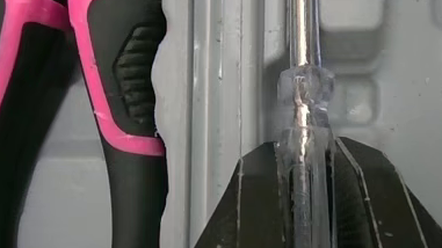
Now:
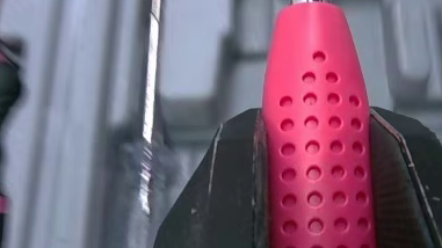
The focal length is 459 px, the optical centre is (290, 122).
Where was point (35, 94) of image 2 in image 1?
[178, 25]
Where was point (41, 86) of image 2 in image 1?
[184, 15]
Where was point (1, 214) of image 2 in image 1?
[160, 158]
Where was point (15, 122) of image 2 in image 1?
[160, 57]
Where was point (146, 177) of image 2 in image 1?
[306, 118]
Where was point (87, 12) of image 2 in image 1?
out of view
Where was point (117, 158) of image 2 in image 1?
[274, 97]
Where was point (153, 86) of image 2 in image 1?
[308, 13]
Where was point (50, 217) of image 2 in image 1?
[213, 164]
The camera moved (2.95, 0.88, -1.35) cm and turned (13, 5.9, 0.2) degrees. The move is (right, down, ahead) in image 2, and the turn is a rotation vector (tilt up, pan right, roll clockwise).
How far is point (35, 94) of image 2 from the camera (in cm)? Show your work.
Same point in image 1: (178, 25)
Lens distortion: small
Without the rotation = (178, 25) rotated by (-13, -5.9, -0.2) degrees = (129, 130)
Shift in x = 129 − 35 = 94 px
Pixels from centre = 129 − 290 = -161 px
Depth = (focal length × move right − pixels from centre × move ahead) ÷ shift = (459 × 2.95 − (-161) × (-1.35)) ÷ 94 = (1354.05 − 217.35) ÷ 94 = 1136.7 ÷ 94 = 12.1 cm
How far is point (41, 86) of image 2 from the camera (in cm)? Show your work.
Same point in image 1: (184, 15)
Lens distortion: small
Without the rotation = (184, 15) rotated by (-13, -5.9, -0.2) degrees = (136, 120)
Shift in x = 136 − 41 = 95 px
Pixels from centre = 136 − 290 = -154 px
Depth = (focal length × move right − pixels from centre × move ahead) ÷ shift = (459 × 2.95 − (-154) × (-1.35)) ÷ 95 = (1354.05 − 207.9) ÷ 95 = 1146.15 ÷ 95 = 12.1 cm
